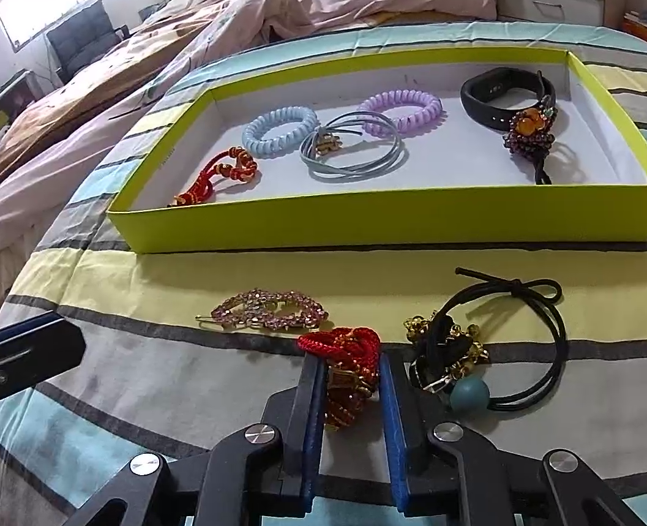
Taking the surface at x=300, y=357 as the closer one, how much farther is the surface at x=589, y=133, in centimeters?
3.5

Taking the surface at x=614, y=464 as the closer one, how much farther is the surface at x=300, y=111, in centimeters?
17.0

Taking the surface at x=324, y=395 as the closer one, how much farther is the surface at x=104, y=184, in centimeters?
18.9

